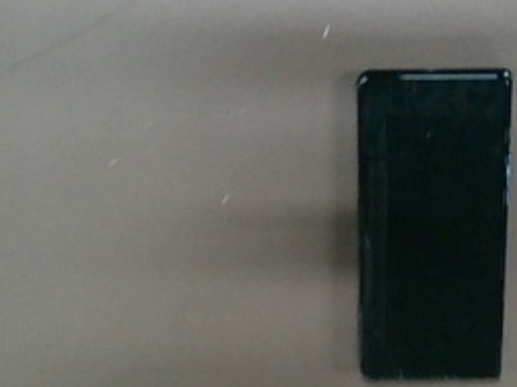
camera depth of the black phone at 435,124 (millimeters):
370
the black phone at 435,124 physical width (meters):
0.069
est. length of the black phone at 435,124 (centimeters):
15.6
